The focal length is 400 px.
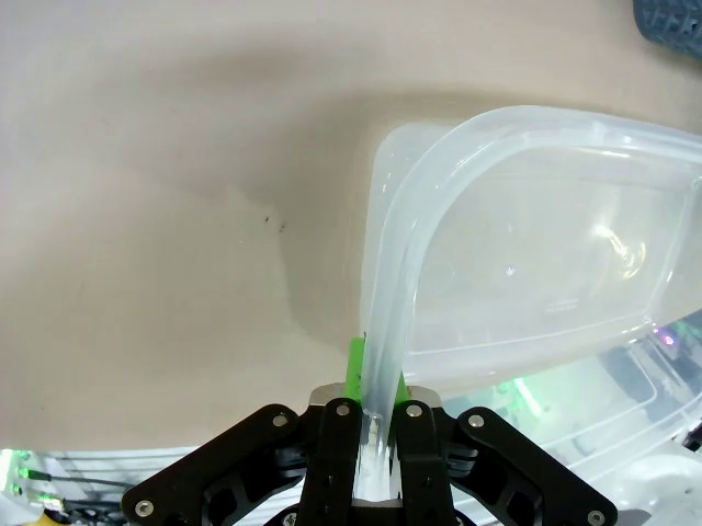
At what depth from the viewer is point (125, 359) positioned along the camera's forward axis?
19.5 cm

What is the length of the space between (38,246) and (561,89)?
0.281 meters

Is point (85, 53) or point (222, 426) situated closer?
point (85, 53)

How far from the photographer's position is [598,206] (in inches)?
8.08

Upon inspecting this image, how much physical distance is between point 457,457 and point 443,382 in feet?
0.474

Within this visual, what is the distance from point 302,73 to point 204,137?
0.159ft

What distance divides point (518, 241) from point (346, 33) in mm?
138

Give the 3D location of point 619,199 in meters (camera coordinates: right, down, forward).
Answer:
(0.167, -0.043, 0.206)

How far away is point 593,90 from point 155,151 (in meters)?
0.234

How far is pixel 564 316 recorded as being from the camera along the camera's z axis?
0.803 feet

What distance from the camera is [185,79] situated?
0.456ft

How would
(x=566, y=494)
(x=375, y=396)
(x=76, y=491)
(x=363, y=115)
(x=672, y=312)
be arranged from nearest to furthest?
(x=566, y=494) → (x=375, y=396) → (x=363, y=115) → (x=672, y=312) → (x=76, y=491)

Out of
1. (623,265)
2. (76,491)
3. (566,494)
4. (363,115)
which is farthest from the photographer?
(76,491)

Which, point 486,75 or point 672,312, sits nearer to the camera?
point 486,75

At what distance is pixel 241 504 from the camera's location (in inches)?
3.59

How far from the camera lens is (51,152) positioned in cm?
13.4

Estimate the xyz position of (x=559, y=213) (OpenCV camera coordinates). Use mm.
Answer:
(117, -31, 201)

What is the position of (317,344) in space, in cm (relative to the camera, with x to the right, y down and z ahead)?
(-1.9, 4.3, 22.2)

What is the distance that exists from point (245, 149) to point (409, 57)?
0.082 metres

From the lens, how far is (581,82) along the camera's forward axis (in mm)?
181

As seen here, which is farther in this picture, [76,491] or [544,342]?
[76,491]

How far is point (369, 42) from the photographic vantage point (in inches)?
5.90

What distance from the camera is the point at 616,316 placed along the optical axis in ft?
0.866
